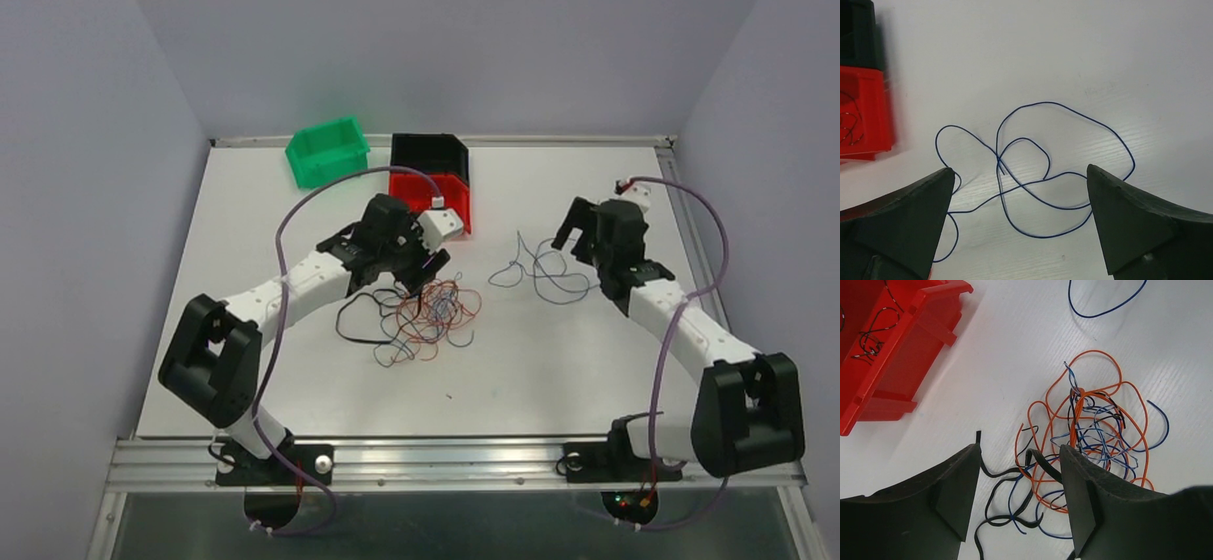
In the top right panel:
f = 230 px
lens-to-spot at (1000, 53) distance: 0.314 m
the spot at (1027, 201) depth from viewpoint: 0.279 m
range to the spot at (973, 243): 0.288 m
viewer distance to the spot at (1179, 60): 0.259 m
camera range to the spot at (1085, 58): 0.285 m
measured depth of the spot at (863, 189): 0.339 m
